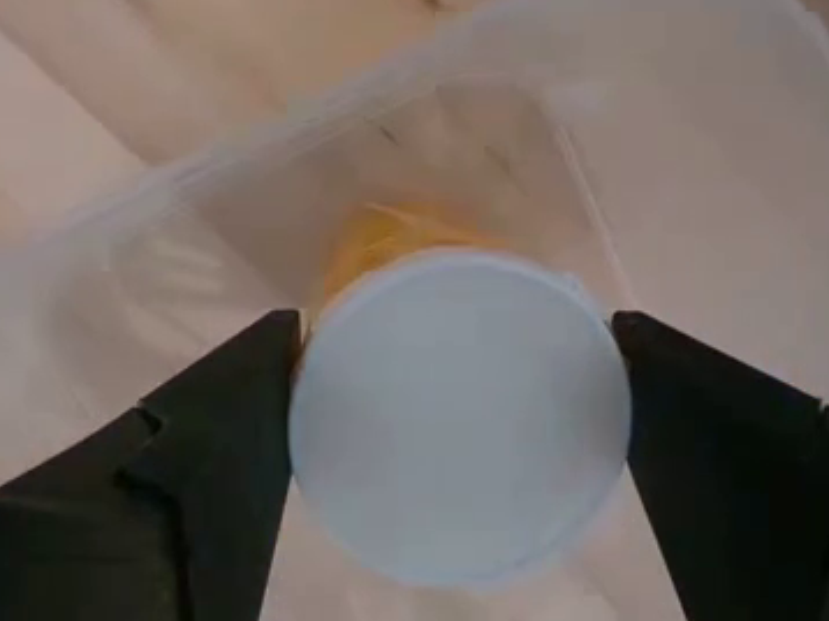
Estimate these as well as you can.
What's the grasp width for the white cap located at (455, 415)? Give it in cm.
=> 4.3 cm
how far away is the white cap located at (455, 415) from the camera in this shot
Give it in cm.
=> 9.3 cm
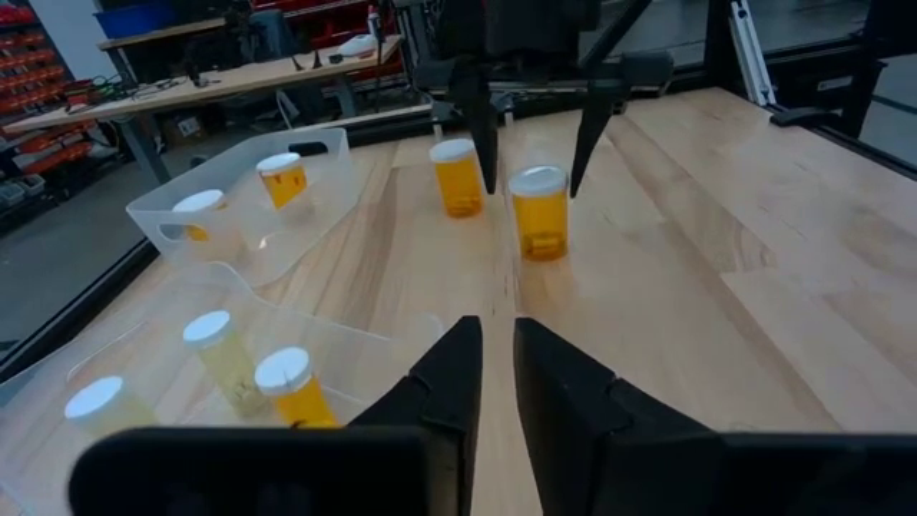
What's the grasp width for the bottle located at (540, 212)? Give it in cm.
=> 4.0 cm
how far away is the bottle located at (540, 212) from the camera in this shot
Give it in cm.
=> 35.3 cm
